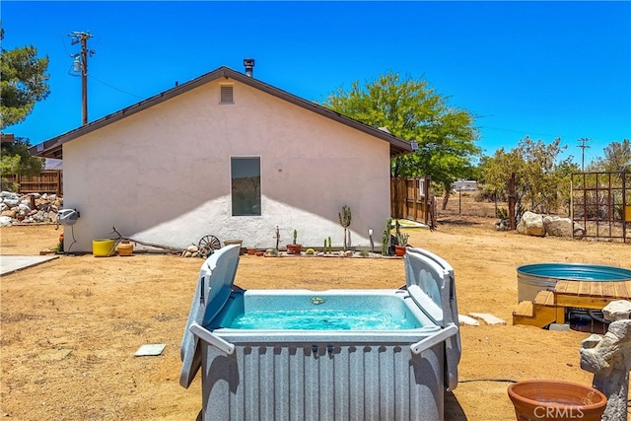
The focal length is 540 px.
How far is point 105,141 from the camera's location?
1423 centimetres

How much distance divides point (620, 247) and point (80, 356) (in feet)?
50.8

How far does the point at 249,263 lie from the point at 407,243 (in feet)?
18.6

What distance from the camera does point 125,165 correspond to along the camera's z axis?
14.2 m

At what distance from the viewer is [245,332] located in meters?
3.90

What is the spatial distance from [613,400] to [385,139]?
1086 centimetres

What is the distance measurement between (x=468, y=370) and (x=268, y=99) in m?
10.3

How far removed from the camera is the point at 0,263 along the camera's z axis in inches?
474

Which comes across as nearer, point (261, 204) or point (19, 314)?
point (19, 314)

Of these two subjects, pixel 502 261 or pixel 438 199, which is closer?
pixel 502 261

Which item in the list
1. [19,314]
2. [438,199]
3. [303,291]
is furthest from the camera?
[438,199]

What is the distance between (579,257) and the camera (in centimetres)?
1389

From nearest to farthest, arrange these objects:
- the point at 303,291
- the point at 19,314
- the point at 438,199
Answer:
the point at 303,291
the point at 19,314
the point at 438,199

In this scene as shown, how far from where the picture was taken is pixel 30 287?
31.7 ft

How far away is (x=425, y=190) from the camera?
20.8m

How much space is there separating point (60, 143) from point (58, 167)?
24978mm

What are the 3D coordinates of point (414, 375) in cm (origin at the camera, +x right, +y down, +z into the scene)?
(70, 116, 381)

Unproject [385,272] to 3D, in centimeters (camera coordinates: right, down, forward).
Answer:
(150, 134, 1161)

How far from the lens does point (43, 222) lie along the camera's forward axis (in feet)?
83.5

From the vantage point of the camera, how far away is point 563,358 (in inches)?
228

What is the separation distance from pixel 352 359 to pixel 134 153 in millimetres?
11871

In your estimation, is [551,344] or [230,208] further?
[230,208]

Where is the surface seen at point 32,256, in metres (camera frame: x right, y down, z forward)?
(-7.12, 1.16, 13.55)
